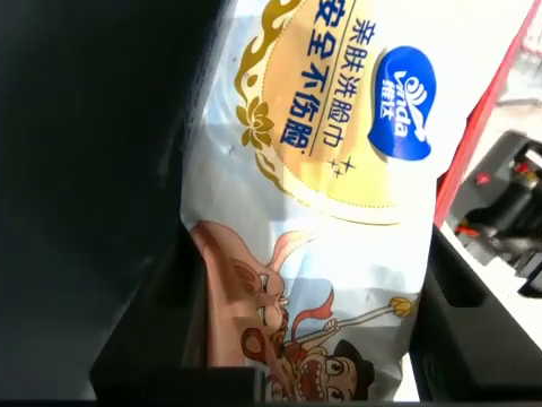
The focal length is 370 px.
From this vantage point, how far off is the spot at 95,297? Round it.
~0.24 m.

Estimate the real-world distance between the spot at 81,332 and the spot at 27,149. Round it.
~0.12 m.

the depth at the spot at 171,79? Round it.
~0.23 m.

